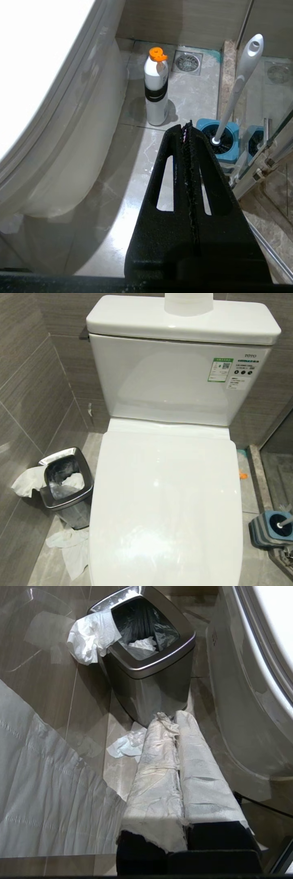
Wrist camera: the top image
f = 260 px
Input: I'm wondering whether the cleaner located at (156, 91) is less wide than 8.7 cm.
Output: yes
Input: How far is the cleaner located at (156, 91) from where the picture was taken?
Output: 64.9 cm
